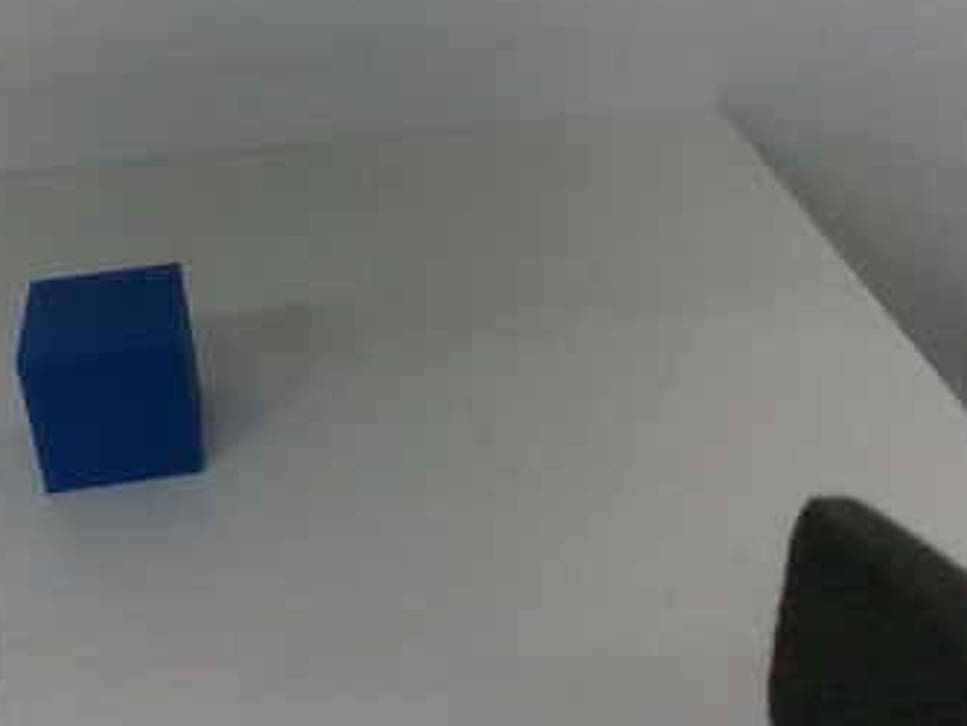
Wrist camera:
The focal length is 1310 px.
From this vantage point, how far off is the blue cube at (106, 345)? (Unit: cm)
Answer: 39.4 cm
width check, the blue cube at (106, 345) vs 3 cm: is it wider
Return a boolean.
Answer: true
